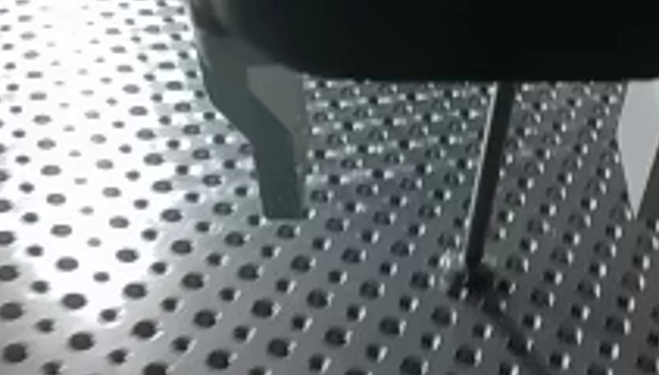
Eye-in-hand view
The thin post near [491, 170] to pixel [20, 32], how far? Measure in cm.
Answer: 27.2 centimetres
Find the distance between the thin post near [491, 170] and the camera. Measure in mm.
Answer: 326 millimetres
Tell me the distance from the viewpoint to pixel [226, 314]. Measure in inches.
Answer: 13.0 inches
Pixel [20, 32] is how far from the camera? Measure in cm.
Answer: 48.4 centimetres
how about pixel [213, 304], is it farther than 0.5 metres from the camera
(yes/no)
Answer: no
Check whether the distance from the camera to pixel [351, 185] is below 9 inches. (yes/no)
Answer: no
